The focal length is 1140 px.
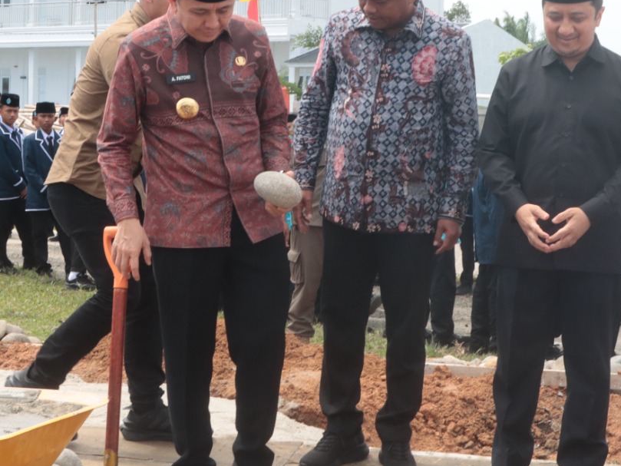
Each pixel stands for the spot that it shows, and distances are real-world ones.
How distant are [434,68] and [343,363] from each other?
1.25m

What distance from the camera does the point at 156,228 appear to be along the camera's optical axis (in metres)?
4.12

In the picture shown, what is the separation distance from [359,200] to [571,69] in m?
0.98

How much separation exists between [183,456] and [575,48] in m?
2.14

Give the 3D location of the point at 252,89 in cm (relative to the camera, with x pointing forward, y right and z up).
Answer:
(422, -22, 53)

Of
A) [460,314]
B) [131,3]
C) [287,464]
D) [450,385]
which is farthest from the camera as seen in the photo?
[131,3]

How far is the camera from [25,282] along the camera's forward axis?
12148 millimetres

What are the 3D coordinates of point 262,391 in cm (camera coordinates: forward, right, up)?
(423, -18, -58)

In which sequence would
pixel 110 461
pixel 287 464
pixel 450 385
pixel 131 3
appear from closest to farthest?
pixel 110 461, pixel 287 464, pixel 450 385, pixel 131 3

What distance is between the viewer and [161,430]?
5.17 meters

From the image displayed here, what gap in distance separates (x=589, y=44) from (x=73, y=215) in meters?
2.29

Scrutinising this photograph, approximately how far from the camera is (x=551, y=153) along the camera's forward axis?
14.6ft

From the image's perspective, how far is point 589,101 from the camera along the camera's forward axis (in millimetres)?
4407

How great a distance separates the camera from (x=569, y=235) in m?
4.28

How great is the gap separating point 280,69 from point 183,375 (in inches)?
1184

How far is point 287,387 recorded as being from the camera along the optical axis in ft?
23.2

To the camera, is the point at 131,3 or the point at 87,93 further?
the point at 131,3

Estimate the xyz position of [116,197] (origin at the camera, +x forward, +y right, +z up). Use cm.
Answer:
(410, -70, 13)

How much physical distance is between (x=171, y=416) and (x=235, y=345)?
0.35m

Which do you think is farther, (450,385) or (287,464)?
(450,385)

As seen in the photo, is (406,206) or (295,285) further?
(295,285)

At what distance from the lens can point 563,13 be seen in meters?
4.38

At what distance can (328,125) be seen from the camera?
4753mm
